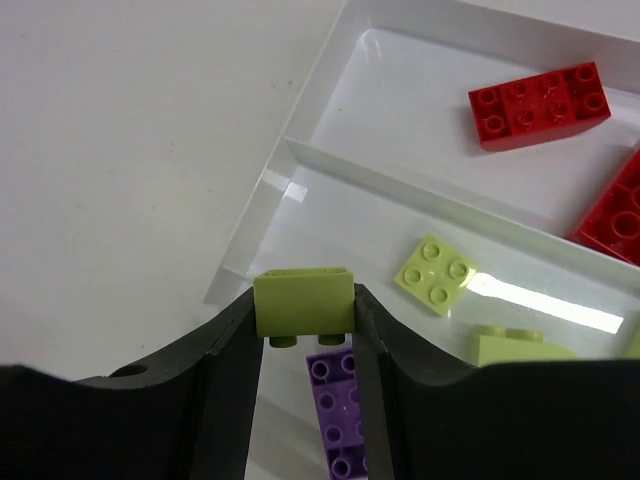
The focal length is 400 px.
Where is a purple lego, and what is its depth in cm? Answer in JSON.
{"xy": [332, 370], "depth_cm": 20.5}
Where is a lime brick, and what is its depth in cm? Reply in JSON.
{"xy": [436, 274], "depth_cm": 20.0}
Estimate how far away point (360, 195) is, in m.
0.238
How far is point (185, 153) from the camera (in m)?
0.274
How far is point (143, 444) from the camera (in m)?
0.055
